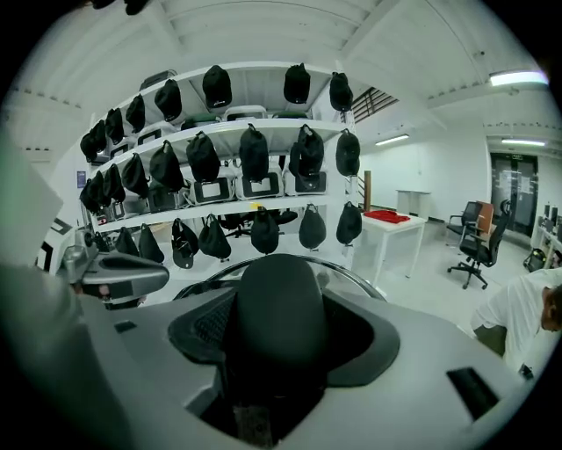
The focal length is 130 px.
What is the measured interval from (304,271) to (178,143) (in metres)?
0.88

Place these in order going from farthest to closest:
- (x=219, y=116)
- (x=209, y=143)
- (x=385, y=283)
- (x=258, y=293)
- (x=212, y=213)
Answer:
(x=385, y=283), (x=219, y=116), (x=212, y=213), (x=209, y=143), (x=258, y=293)

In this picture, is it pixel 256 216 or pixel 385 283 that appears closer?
pixel 256 216

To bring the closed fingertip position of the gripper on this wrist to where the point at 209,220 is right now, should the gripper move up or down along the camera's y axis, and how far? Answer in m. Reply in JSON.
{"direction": "up", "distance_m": 0.073}

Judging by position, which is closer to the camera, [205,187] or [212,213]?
[212,213]

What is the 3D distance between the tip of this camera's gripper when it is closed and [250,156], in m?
0.55

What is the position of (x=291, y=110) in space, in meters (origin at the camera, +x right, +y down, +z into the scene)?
(0.115, -1.097, 1.043)

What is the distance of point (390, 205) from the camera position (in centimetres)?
334.2

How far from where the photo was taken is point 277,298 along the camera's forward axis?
0.297ft

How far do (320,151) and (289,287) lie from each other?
624 millimetres

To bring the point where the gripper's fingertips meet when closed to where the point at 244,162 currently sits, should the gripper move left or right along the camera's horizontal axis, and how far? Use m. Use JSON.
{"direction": "left", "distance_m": 0.148}

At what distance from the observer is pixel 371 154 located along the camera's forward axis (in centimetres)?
367.1

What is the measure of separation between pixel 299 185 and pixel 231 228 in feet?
5.11

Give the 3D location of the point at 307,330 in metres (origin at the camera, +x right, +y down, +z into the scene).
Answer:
(0.019, 0.071, 0.073)

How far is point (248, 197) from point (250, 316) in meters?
0.80

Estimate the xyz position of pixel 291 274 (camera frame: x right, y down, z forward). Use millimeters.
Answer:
(10, 41, 103)

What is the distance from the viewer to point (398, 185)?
9.876ft

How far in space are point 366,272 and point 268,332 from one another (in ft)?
6.60

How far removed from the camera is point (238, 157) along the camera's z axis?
1.12m

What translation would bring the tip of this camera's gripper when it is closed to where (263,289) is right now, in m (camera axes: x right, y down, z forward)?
(-0.005, -0.002, -0.010)

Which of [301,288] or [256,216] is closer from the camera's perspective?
[301,288]

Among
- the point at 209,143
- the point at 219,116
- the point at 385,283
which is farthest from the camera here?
the point at 385,283

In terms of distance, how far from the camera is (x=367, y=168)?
12.938 ft

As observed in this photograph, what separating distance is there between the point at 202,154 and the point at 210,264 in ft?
2.23

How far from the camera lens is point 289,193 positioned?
89.3cm

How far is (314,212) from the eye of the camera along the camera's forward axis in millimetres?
666

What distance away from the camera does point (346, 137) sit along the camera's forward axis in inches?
22.76
